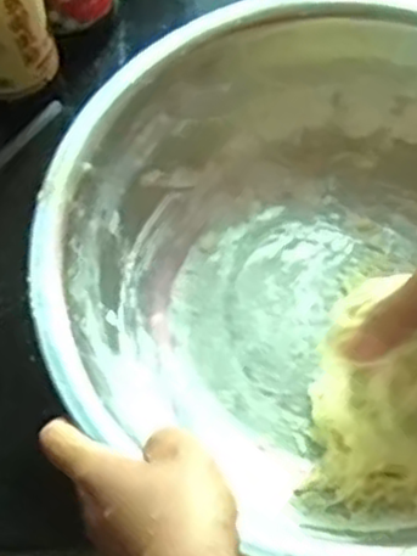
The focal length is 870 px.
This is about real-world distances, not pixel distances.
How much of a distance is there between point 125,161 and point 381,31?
18.1cm

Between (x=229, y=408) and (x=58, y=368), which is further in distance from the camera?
(x=229, y=408)

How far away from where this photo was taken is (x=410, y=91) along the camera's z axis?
0.572m

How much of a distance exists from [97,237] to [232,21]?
154 mm

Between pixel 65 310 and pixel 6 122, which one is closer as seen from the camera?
pixel 65 310

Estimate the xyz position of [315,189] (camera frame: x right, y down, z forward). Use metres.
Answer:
(0.074, -0.061, 0.595)

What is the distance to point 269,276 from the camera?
1.857ft

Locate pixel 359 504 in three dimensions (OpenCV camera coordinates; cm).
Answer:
(8.4, 12.6, 48.2)

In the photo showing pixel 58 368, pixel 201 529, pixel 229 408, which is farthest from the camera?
pixel 229 408

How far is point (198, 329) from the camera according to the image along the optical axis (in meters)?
0.553

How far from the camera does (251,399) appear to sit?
1.735 feet

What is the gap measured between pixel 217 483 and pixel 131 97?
24.1cm

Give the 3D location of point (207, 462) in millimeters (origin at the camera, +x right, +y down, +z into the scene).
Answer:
(0, 84, 391)

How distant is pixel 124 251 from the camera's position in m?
0.542

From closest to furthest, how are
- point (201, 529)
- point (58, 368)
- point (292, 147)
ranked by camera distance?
point (201, 529) < point (58, 368) < point (292, 147)

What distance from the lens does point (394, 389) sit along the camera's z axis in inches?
17.46

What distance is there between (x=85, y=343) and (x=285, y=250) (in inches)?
6.65

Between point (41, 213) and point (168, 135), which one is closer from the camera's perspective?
point (41, 213)

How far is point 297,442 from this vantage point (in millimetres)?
516

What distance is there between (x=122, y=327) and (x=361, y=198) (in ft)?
0.624

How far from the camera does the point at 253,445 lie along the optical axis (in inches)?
20.02

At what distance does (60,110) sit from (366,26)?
222mm

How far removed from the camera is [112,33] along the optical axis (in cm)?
65.1
